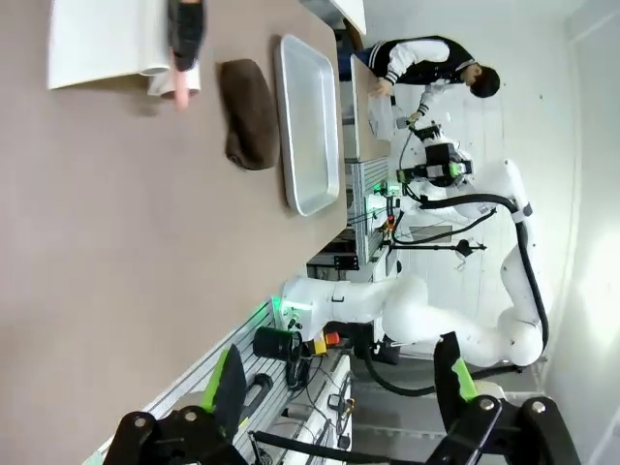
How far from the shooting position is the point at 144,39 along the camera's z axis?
231 mm

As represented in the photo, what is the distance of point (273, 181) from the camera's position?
2.028ft

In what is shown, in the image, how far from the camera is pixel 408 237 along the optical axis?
269.3 cm

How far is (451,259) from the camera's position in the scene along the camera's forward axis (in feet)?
11.780

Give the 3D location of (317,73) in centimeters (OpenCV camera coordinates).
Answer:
(1.8, -40.4, 80.0)

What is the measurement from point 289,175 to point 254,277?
200 millimetres

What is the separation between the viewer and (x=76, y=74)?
22.5 cm

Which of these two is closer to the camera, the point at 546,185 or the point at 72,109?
the point at 72,109

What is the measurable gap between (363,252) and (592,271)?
7.625ft

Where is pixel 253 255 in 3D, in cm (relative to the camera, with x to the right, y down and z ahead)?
(-9.1, 2.8, 55.9)

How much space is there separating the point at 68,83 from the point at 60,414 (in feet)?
0.947

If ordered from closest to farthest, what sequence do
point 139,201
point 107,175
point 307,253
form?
point 107,175, point 139,201, point 307,253

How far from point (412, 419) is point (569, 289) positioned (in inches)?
85.50

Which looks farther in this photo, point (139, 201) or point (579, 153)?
point (579, 153)

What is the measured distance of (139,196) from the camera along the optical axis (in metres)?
0.336

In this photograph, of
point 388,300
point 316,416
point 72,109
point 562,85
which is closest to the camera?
point 72,109

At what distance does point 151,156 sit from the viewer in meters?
0.349

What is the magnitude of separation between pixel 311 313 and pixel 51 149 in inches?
31.36

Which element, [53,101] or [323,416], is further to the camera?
[323,416]

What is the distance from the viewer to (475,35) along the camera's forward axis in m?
2.811

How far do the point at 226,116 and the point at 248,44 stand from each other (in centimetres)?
15.0

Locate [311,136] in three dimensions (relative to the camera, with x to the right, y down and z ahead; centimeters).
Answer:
(0.3, -23.2, 78.2)

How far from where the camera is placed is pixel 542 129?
9.349 ft
